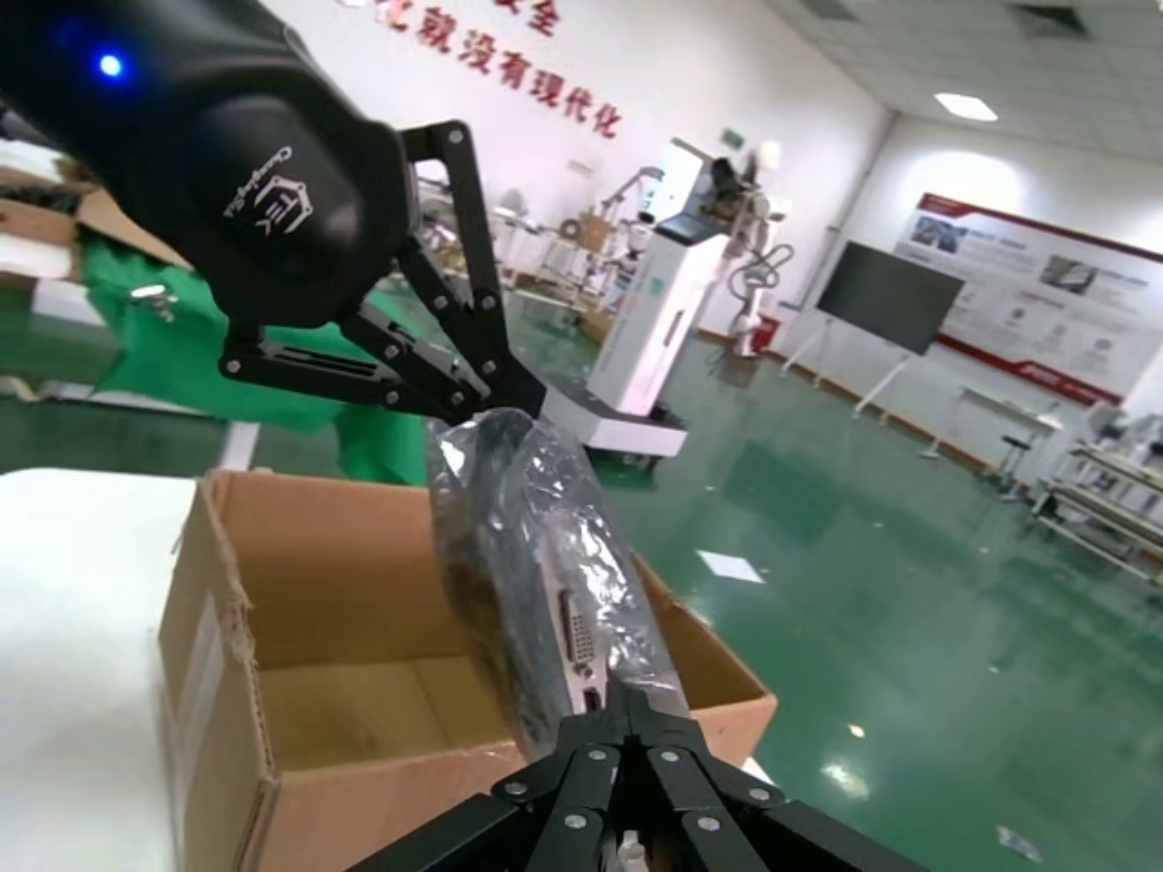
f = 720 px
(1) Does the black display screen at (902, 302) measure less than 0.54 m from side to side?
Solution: no
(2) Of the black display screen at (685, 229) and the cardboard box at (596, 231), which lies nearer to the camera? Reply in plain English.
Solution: Of the black display screen at (685, 229) and the cardboard box at (596, 231), the lower depth value goes to the black display screen.
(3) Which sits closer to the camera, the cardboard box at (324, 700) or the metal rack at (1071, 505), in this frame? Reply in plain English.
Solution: For the cardboard box at (324, 700) versus the metal rack at (1071, 505), closer to the camera is the cardboard box.
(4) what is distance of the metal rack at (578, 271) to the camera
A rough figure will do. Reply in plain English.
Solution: Looking through the camera, the metal rack at (578, 271) is about 6.04 m away.
